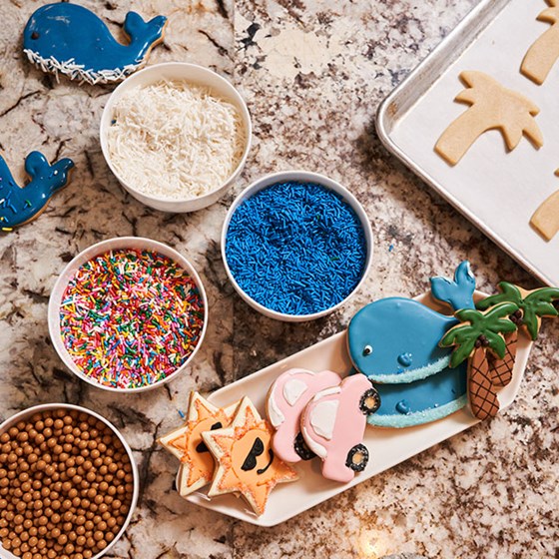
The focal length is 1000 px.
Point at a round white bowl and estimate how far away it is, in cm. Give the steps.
Location: (101, 251)
Endpoints: (55, 346), (181, 255)
Size in the image = √((181 − 55)² + (346 − 255)²) = 155 px
Real size ≈ 11.4 cm
Distance = focal length × real size / size in the image = 1000 × 11.4 / 155 = 73.5 cm
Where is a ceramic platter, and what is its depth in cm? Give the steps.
Location: (375, 438)
Endpoints: (187, 498), (528, 354)
Size in the image = √((528 − 187)² + (498 − 354)²) = 370 px
Real size ≈ 27.4 cm
Distance = focal length × real size / size in the image = 1000 × 27.4 / 370 = 74.1 cm
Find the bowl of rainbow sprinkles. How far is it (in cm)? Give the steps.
Location: (127, 314)
Endpoints: (51, 338), (203, 288)
Size in the image = √((203 − 51)² + (338 − 288)²) = 160 px
Real size ≈ 11.8 cm
Distance = focal length × real size / size in the image = 1000 × 11.8 / 160 = 73.8 cm
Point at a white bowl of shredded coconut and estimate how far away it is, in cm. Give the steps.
Location: (176, 136)
Endpoints: (110, 100), (240, 170)
Size in the image = √((240 − 110)² + (170 − 100)²) = 148 px
Real size ≈ 11.0 cm
Distance = focal length × real size / size in the image = 1000 × 11.0 / 148 = 74.3 cm
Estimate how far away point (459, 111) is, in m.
0.804
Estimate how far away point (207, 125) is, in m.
0.747
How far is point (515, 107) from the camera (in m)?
0.802
